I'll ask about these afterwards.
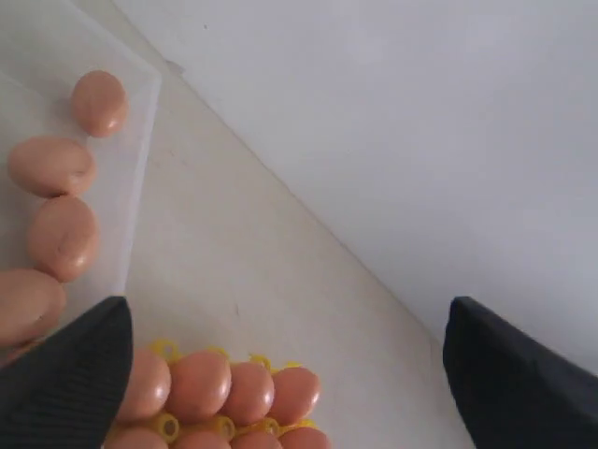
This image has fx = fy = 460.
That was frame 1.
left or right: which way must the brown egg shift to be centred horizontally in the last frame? right
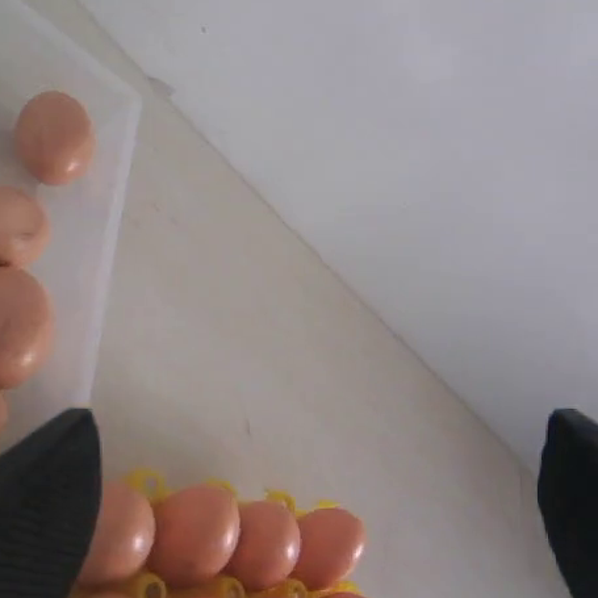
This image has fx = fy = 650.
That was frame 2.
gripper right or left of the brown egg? right
